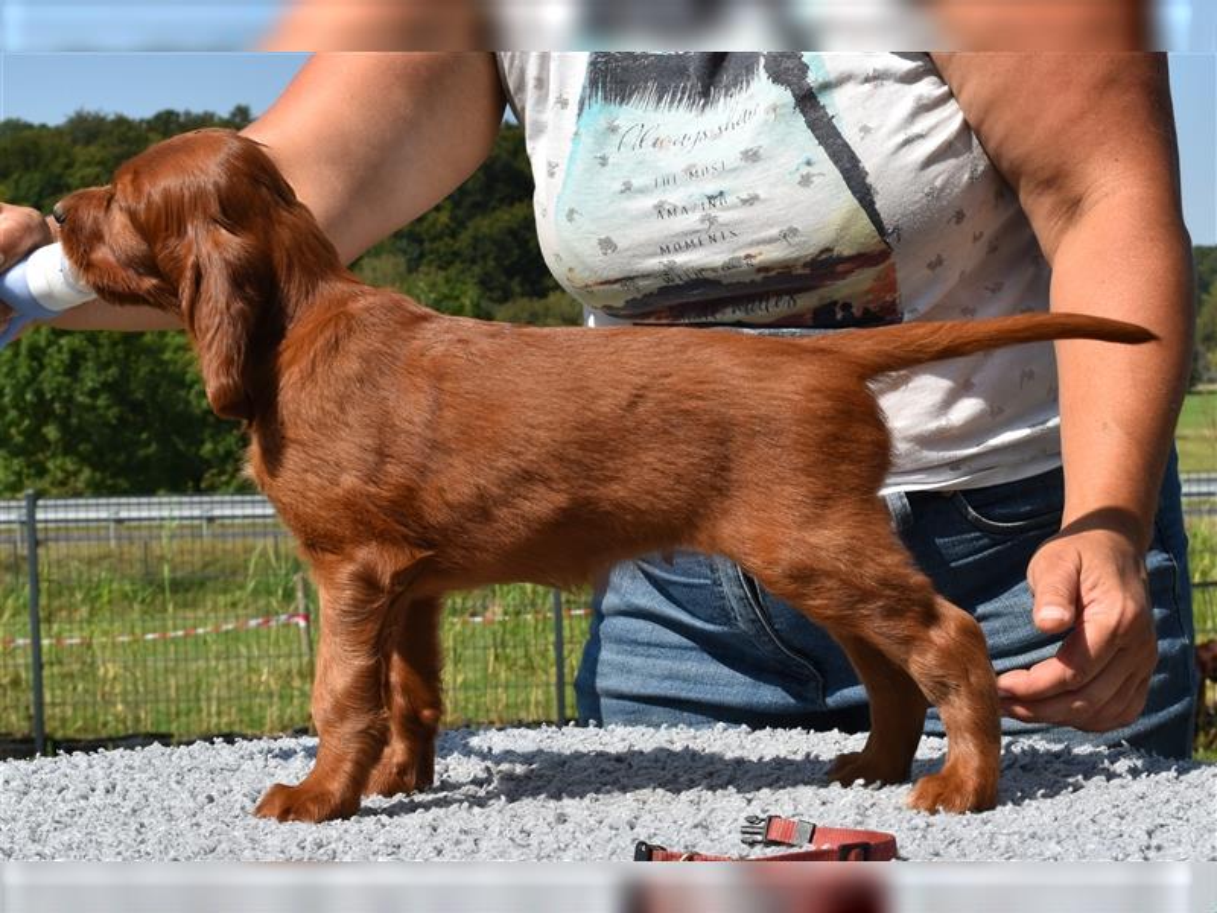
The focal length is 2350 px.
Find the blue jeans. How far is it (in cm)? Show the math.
Pixel: (813, 682)
Opposite edges: (584, 655), (1187, 591)
Apparent size = sqrt((1187 - 584)^2 + (655 - 591)^2) = 606 px
True size: about 44.0 cm
Depth = focal length * true size / apparent size = 2350 * 44.0 / 606 = 170.6 cm
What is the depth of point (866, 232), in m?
1.43
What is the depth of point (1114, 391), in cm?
140.4
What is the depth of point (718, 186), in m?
1.43
